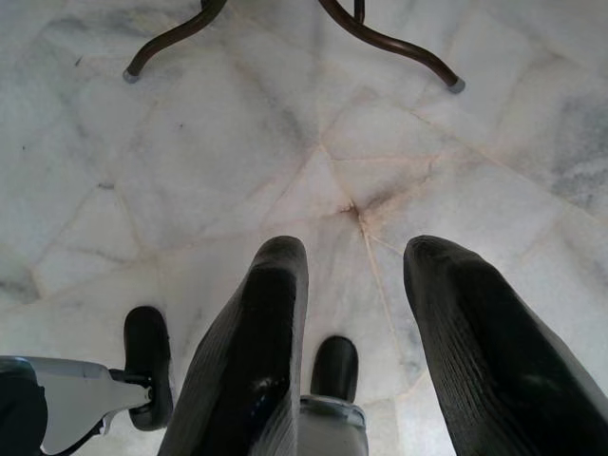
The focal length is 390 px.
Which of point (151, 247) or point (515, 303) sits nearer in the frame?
point (515, 303)

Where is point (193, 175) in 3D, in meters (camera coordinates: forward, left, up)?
(0.700, 0.201, 0.090)

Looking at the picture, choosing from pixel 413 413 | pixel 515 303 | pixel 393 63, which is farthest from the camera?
pixel 393 63

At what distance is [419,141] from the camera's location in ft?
2.279

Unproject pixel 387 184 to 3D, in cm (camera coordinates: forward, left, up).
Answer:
(68.3, -14.6, 7.1)

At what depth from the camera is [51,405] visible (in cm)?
36.3

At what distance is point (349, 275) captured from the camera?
2.152 ft

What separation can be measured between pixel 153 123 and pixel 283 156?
25.5 cm

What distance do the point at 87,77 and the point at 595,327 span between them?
1012 mm

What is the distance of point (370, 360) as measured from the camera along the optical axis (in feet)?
2.065

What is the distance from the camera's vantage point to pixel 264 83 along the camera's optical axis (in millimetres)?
728

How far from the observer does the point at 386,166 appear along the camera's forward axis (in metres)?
0.689

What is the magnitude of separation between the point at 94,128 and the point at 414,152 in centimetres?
59.7

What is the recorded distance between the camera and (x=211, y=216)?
685 mm

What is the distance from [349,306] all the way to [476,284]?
0.594m

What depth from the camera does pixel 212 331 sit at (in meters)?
0.063

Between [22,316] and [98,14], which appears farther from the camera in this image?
[98,14]

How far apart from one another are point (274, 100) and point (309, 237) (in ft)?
0.879

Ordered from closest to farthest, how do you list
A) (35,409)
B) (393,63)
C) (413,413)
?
1. (35,409)
2. (413,413)
3. (393,63)

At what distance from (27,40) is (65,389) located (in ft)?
2.447

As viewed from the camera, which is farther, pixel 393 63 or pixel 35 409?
pixel 393 63

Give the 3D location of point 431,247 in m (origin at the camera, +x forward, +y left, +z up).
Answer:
(0.086, -0.028, -0.005)

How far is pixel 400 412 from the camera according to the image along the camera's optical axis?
0.612 m
